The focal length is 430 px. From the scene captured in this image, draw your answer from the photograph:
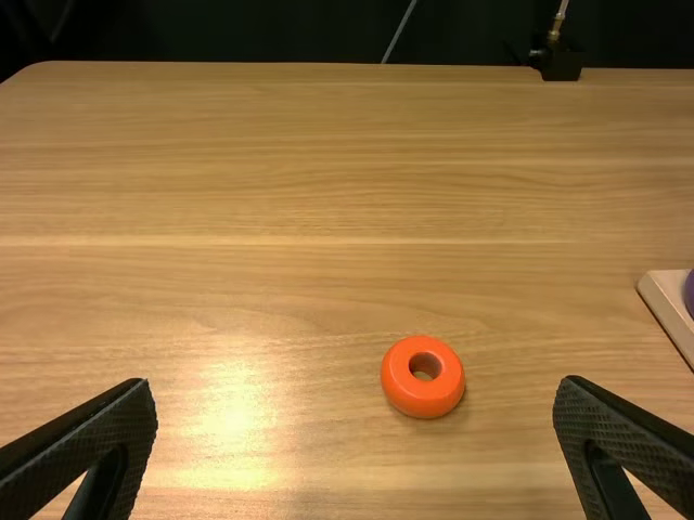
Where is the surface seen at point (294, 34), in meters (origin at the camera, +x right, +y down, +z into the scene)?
(-0.075, -0.299, 0.563)

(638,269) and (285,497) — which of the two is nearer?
(285,497)

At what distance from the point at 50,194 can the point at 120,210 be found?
0.069 m

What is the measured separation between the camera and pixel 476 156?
1.309 feet

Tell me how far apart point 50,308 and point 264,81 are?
36.4 centimetres

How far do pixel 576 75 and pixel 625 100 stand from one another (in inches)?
2.65

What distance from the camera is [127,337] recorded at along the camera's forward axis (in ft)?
0.810

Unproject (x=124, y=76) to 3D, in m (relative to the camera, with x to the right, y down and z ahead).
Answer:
(-0.281, -0.226, 0.522)

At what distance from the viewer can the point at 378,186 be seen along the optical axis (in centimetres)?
36.1

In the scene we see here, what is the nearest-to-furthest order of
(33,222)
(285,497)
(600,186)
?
(285,497)
(33,222)
(600,186)

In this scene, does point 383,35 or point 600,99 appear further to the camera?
point 383,35

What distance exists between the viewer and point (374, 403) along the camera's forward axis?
0.220 meters

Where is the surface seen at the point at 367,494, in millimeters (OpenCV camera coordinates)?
(7, 106, 189)

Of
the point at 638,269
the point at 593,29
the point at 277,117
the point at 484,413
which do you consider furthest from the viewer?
the point at 593,29

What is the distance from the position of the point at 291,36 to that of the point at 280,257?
1.315 feet

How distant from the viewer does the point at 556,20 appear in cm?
52.8

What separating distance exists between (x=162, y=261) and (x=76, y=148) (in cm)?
19.8

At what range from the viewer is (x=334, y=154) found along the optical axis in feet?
1.300

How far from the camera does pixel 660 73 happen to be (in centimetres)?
56.0

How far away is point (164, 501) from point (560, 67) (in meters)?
0.591

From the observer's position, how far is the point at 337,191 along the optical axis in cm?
35.5

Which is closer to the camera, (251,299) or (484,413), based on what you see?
(484,413)

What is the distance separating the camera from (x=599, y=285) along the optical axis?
0.927 feet
